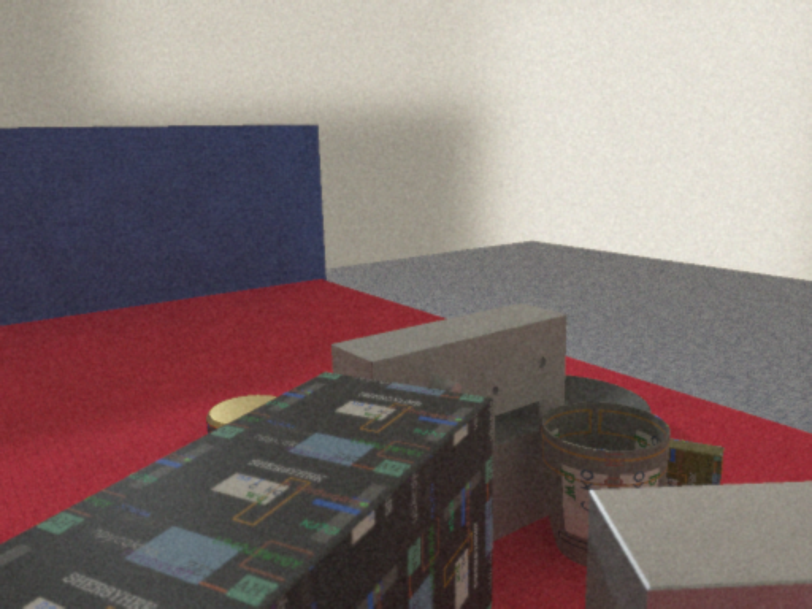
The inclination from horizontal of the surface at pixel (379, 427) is 0 degrees.
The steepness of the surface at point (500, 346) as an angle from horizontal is 90 degrees.
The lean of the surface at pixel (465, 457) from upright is 0 degrees.
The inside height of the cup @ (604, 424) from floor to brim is 92 mm.
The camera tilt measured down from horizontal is 13 degrees.
